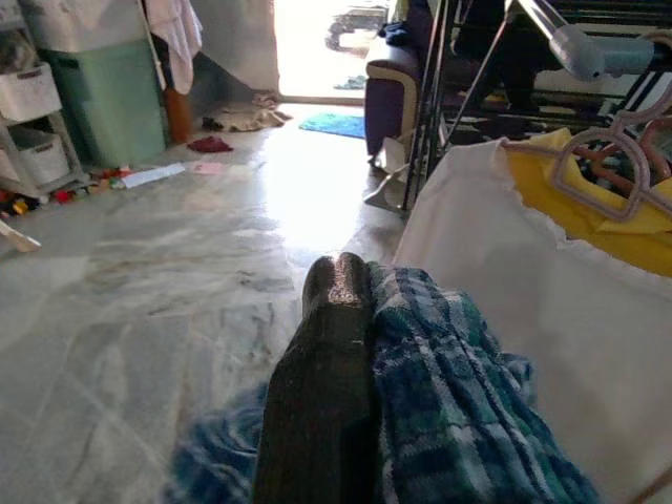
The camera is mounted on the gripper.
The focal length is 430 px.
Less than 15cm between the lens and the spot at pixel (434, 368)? yes
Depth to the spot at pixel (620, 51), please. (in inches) 12.3in
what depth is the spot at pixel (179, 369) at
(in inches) 40.9in
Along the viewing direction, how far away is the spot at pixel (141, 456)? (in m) 0.878m
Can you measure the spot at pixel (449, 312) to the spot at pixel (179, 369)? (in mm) 1088mm
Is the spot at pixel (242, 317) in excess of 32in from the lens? yes
